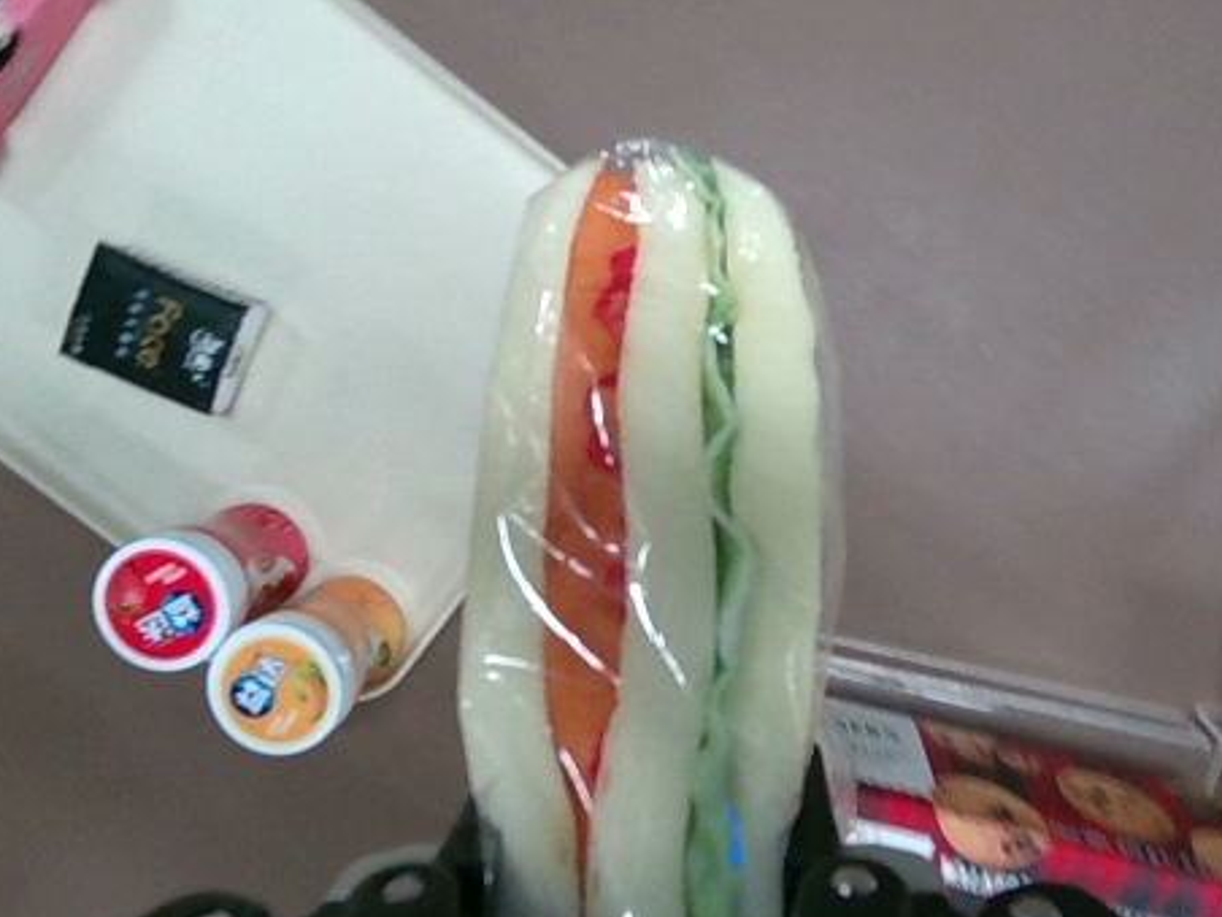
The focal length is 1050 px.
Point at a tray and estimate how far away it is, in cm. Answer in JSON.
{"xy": [233, 125], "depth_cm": 46.8}
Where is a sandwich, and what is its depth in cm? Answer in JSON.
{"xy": [652, 553], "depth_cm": 14.2}
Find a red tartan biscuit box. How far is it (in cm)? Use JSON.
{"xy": [1001, 810], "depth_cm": 39.4}
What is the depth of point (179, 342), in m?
0.450
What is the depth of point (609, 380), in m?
0.155
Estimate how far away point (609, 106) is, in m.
0.465
